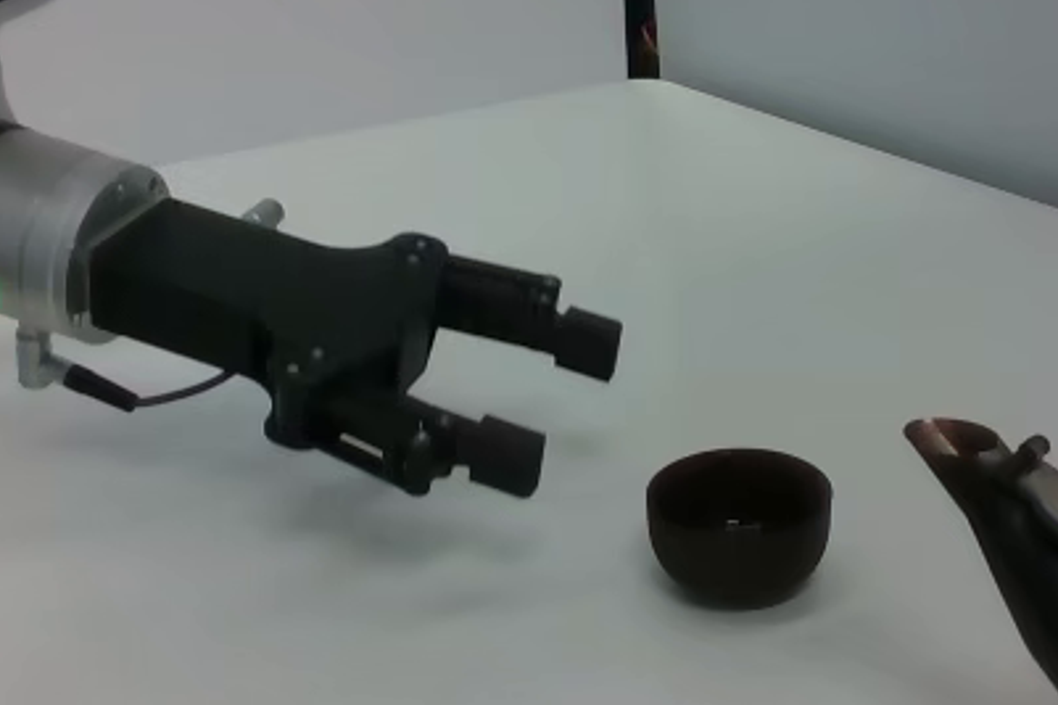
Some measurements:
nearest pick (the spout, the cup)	spout
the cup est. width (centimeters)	5.0
